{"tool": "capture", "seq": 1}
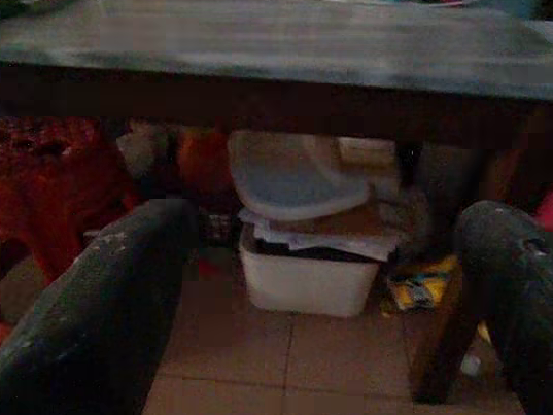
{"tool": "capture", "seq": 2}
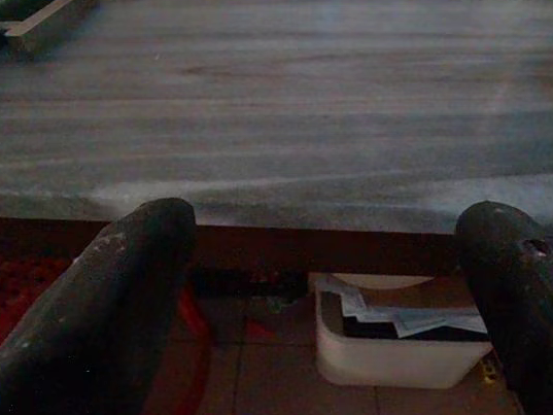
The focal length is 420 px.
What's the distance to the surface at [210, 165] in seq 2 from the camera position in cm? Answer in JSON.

{"answer_cm": 17.0}

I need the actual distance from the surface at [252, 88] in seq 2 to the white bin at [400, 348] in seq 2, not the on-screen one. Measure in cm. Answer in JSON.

{"answer_cm": 56.9}

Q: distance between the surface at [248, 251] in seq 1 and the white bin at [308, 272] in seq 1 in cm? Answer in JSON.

{"answer_cm": 13.3}

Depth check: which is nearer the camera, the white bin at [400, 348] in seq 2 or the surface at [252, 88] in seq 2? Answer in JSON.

{"answer": "surface at [252, 88] in seq 2"}

